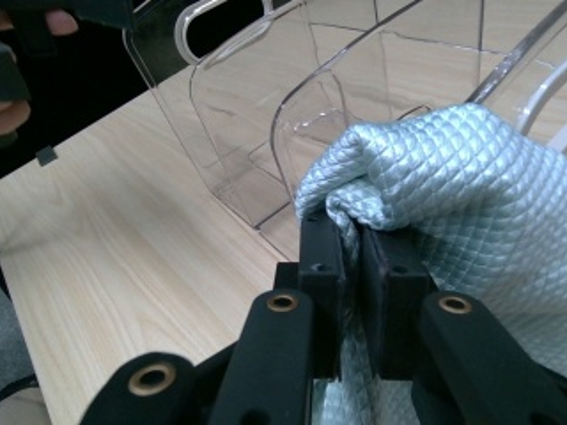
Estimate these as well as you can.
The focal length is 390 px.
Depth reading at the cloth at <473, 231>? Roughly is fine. Looks like 8 centimeters.
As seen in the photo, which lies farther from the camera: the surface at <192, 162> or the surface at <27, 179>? The surface at <27, 179> sits farther back.
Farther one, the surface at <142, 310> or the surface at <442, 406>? The surface at <142, 310>, by depth.
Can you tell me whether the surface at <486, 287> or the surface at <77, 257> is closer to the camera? The nearer one is the surface at <486, 287>.
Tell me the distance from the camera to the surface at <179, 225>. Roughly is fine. Around 32 centimeters.
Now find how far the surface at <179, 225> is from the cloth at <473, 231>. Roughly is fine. About 27 centimeters apart.
